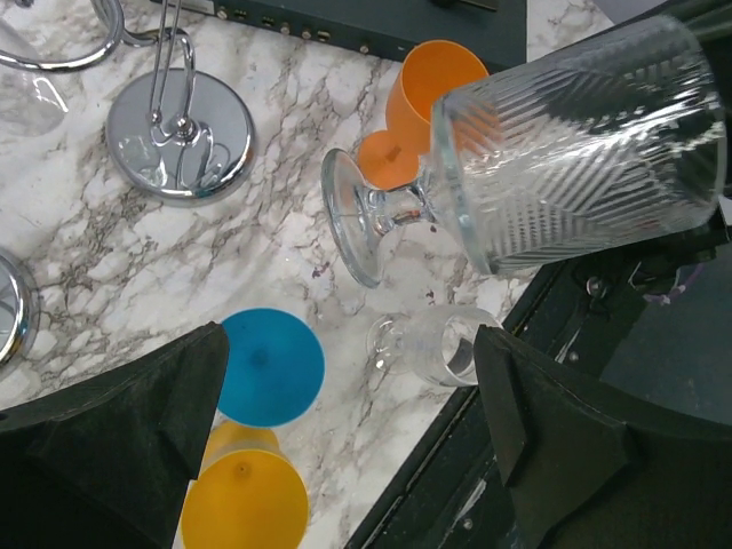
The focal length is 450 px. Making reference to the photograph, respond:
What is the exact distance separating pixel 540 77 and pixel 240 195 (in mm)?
400

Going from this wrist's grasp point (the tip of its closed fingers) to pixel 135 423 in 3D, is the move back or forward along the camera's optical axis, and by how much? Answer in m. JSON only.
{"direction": "back", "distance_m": 0.057}

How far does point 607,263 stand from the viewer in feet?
1.932

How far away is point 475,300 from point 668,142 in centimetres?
43.1

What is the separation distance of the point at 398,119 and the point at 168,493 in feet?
1.159

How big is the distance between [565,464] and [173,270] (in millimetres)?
442

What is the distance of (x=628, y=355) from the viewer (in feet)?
1.936

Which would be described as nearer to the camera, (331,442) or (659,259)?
(331,442)

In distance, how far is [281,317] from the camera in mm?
317

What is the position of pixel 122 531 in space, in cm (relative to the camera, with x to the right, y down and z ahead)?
(-4.9, 5.0, 8.8)

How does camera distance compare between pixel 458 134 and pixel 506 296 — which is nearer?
pixel 458 134

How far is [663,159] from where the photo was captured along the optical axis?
120 millimetres

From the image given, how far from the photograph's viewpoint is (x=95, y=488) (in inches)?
3.14

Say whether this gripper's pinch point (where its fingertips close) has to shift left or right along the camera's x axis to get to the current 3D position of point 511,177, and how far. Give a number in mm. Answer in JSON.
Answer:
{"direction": "right", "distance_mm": 49}

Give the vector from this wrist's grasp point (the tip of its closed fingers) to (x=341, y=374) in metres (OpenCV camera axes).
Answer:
(-0.024, 0.084, 0.338)

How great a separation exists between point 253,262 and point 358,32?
11.31 inches

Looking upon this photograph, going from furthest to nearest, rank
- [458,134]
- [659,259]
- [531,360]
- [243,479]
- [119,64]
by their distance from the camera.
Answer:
[659,259], [119,64], [243,479], [458,134], [531,360]

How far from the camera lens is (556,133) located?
5.00 inches

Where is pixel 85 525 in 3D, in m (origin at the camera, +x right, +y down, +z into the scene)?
(-0.050, 0.043, 0.077)

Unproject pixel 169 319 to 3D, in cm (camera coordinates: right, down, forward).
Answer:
(-20.1, 4.0, 44.8)

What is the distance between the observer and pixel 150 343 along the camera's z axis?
0.440 meters

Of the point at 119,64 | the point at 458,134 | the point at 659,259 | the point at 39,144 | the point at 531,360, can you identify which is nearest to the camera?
the point at 531,360

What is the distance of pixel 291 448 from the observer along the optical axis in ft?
1.520

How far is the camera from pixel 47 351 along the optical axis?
1.361 ft

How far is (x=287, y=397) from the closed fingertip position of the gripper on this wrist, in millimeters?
188

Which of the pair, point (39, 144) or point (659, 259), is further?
point (659, 259)

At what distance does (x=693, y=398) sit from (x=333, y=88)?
2.065 feet
